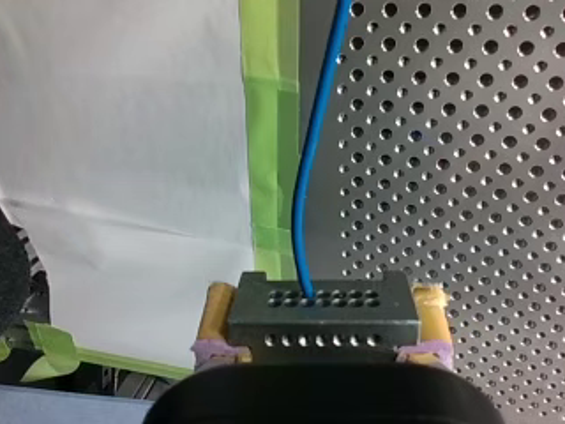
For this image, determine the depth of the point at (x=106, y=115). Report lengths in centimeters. Approximately 44.5 cm
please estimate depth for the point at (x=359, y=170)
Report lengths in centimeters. Approximately 38.8 cm
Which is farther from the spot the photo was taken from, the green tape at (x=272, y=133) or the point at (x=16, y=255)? The point at (x=16, y=255)
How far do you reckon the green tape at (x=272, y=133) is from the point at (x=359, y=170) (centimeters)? Approximately 6.9 cm
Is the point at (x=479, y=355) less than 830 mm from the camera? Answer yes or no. Yes
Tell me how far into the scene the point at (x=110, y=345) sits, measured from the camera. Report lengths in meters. Approximately 0.632 m
